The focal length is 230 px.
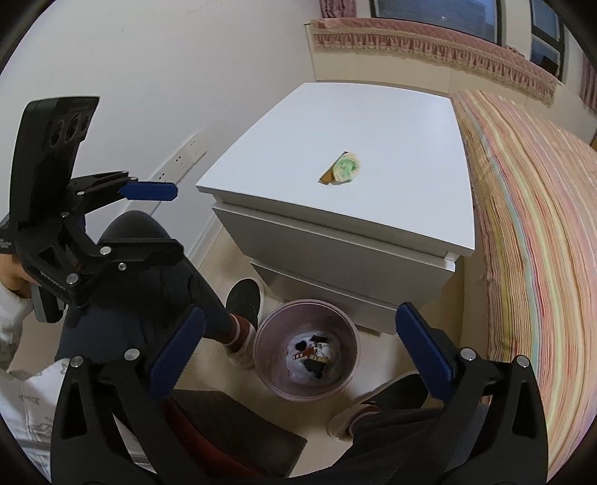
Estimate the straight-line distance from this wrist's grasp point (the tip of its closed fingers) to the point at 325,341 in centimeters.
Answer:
50.2

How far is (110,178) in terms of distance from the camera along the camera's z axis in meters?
0.16

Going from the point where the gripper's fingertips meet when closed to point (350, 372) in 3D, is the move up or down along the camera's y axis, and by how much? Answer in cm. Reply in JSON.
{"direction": "down", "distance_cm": 19.6}

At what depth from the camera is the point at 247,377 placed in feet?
1.85

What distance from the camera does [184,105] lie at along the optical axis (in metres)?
0.58

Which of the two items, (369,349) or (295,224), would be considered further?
(369,349)

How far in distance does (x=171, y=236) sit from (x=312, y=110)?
59.5 centimetres

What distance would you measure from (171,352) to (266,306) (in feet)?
2.07

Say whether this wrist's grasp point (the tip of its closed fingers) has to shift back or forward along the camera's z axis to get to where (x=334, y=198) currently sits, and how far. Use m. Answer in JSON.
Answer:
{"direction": "forward", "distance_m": 0.100}

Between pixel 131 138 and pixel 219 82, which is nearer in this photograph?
pixel 131 138

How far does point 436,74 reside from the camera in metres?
1.05

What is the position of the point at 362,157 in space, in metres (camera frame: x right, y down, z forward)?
(0.077, -0.103, 0.260)

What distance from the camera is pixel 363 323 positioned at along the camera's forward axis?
0.51 m

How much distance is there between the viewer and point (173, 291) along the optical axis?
30.1cm

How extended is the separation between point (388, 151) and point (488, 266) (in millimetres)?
287

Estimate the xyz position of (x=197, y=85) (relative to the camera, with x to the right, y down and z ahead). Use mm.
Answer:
(-347, -536, 596)

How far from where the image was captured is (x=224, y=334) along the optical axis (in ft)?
1.49

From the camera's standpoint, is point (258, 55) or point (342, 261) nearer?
point (342, 261)

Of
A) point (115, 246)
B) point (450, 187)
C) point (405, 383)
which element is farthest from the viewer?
point (405, 383)

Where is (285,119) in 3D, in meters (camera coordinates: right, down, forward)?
(-0.023, -0.210, 0.355)

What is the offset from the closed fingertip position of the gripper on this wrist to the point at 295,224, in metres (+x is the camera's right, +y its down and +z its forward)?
(-0.005, -0.057, 0.148)

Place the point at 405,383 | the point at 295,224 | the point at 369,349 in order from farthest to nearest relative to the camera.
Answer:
the point at 369,349 > the point at 405,383 > the point at 295,224

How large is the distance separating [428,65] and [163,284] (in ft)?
5.92

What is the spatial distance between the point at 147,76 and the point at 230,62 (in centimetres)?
40.0

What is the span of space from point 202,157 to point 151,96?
30.7 cm

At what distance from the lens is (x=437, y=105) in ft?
1.06

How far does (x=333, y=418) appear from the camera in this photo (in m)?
0.45
